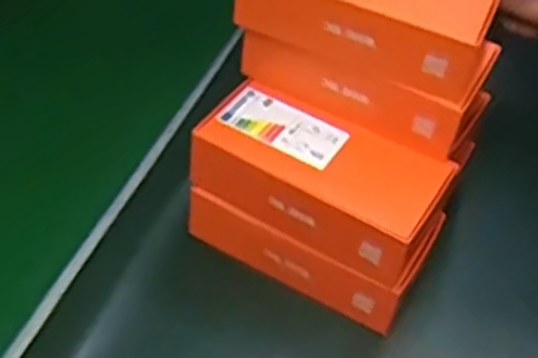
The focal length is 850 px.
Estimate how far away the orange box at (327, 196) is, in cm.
67.5
